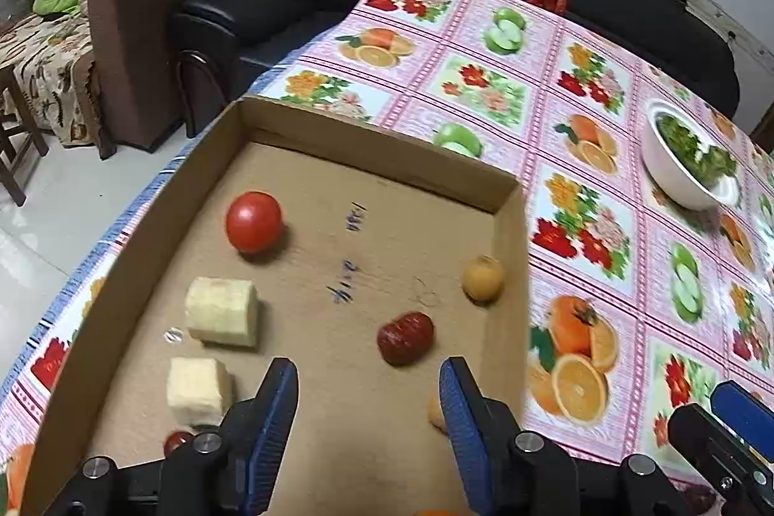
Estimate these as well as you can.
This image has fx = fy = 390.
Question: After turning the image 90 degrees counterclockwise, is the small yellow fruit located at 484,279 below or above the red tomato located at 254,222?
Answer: above

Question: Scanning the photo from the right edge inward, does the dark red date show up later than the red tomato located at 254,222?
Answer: no

